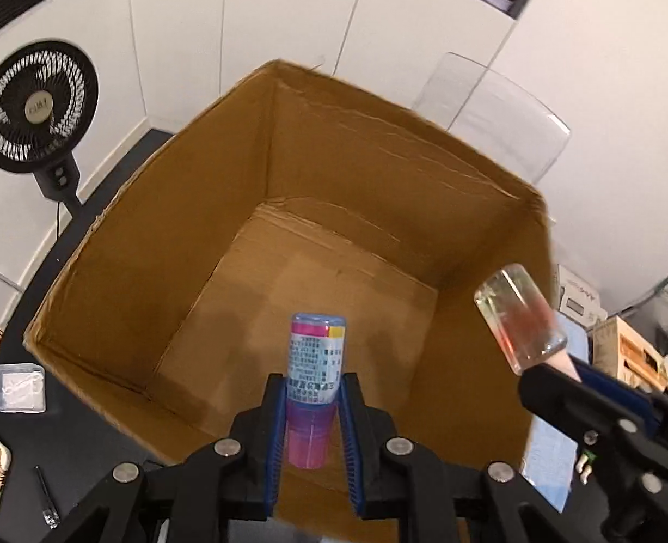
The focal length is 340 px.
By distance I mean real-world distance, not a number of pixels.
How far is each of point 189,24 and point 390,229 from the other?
3.711 feet

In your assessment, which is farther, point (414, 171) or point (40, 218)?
point (40, 218)

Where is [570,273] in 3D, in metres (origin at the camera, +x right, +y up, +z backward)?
(1.147, 0.013, -1.322)

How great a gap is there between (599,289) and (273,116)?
5.927 ft

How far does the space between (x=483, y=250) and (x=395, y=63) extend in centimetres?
83.8

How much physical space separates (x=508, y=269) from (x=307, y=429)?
10.2 centimetres

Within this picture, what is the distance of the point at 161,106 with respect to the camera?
4.113 feet

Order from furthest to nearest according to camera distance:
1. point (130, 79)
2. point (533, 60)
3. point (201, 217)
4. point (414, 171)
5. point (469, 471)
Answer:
point (130, 79) > point (533, 60) > point (414, 171) > point (201, 217) > point (469, 471)

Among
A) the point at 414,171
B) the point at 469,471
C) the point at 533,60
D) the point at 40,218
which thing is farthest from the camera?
the point at 40,218

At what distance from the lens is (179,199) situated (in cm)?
22.9

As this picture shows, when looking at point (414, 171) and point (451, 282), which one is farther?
point (451, 282)

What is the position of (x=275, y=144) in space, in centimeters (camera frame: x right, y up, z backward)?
(-6.1, 14.0, -34.2)

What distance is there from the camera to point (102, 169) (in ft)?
3.966

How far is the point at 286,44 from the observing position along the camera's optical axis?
91.4 cm

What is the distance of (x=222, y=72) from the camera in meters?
1.058

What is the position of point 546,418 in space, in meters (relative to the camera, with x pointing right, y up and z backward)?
(0.078, -0.051, -0.095)

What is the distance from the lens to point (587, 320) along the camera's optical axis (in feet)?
4.013

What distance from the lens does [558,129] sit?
0.712m

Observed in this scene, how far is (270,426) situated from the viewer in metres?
0.085

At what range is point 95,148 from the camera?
110.8 cm

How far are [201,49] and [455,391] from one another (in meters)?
1.310

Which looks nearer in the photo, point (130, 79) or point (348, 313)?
point (348, 313)

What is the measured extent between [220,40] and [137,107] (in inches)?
23.41
